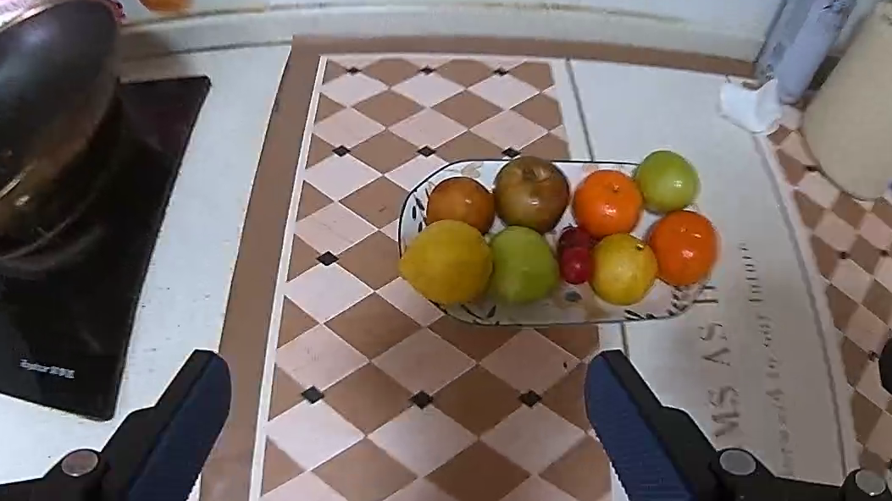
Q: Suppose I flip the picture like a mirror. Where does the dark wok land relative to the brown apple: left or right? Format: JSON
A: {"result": "right"}
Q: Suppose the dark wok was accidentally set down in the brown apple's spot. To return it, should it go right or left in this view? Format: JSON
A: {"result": "left"}
